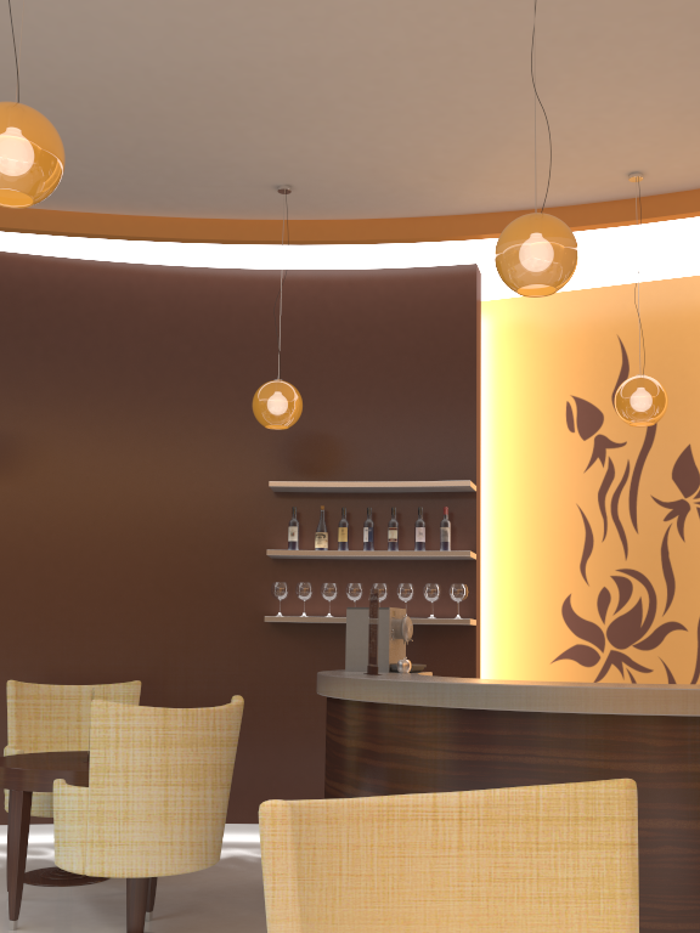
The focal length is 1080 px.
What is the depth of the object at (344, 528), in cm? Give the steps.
Edges: (343, 507), (343, 551)
Actual span: about 28.5 cm
Apparent span = 551 - 507 = 44 px
Depth = focal length * actual span / apparent span = 1080 * 28.5 / 44 = 699.5 cm
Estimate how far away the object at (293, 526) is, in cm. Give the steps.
Edges: (293, 507), (293, 550)
Actual span: about 28.2 cm
Apparent span = 550 - 507 = 43 px
Depth = focal length * actual span / apparent span = 1080 * 28.2 / 43 = 708.3 cm
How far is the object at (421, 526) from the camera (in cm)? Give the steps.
Edges: (421, 507), (420, 551)
Actual span: about 28.3 cm
Apparent span = sqrt((421 - 420)^2 + (551 - 507)^2) = 44 px
Depth = focal length * actual span / apparent span = 1080 * 28.3 / 44 = 694.6 cm
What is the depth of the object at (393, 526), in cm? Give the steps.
Edges: (393, 506), (394, 551)
Actual span: about 29.1 cm
Apparent span = sqrt((394 - 393)^2 + (551 - 506)^2) = 45 px
Depth = focal length * actual span / apparent span = 1080 * 29.1 / 45 = 698.4 cm
